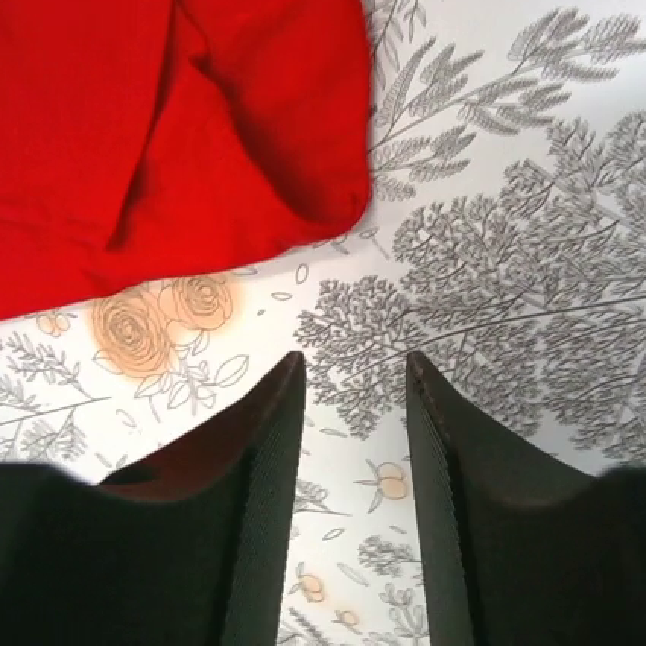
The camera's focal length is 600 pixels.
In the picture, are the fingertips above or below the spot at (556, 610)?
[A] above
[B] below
[A]
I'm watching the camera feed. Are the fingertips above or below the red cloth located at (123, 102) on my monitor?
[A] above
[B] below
[B]
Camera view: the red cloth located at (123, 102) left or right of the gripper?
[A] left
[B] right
[A]
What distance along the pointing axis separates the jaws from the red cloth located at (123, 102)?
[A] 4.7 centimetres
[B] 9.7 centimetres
[B]
